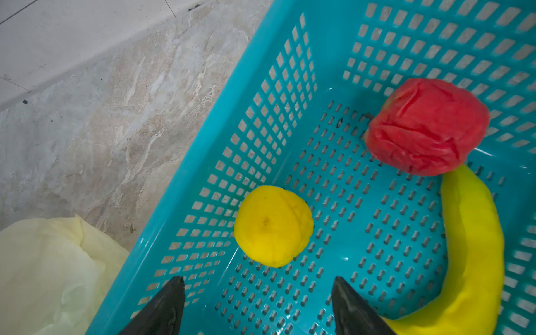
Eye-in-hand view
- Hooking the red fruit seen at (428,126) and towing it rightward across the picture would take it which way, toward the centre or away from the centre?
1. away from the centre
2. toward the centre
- 1
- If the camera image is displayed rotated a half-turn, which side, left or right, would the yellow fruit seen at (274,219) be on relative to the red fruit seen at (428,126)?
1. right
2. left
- 1
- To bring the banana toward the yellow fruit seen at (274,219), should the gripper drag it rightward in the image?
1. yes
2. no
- 2
